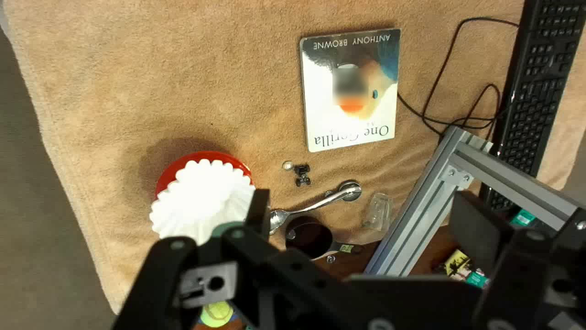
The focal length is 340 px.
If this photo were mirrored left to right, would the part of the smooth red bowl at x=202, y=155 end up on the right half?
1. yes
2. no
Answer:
1
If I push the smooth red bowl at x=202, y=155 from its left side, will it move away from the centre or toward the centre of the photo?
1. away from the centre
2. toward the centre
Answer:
2
